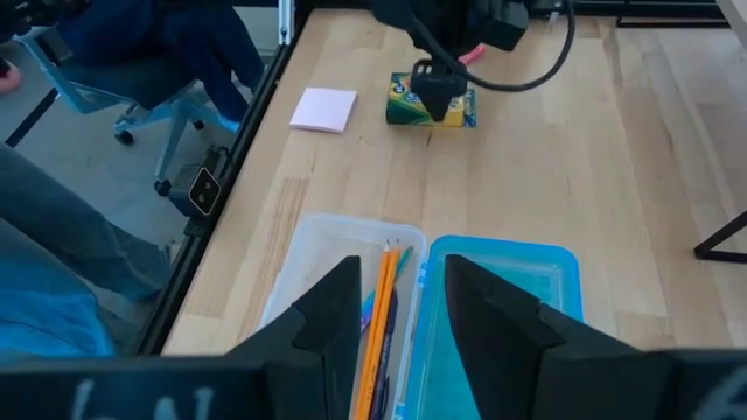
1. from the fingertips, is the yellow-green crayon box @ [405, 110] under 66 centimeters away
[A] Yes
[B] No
A
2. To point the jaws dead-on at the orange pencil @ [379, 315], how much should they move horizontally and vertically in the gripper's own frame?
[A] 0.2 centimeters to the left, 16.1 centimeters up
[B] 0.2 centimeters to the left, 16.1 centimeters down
B
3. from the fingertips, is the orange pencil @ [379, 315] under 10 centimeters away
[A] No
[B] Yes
A
